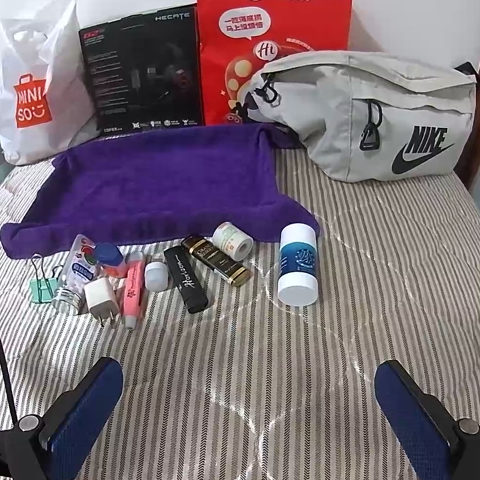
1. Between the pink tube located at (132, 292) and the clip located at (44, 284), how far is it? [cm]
It's about 11.4 cm.
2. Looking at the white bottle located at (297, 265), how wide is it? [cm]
roughly 3.4 cm
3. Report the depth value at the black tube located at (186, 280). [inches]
10.9 in from the camera.
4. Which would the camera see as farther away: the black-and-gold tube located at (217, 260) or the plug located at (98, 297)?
The black-and-gold tube, by depth.
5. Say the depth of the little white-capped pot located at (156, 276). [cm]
Maybe 27.0 cm.
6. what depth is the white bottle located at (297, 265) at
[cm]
25.8 cm.
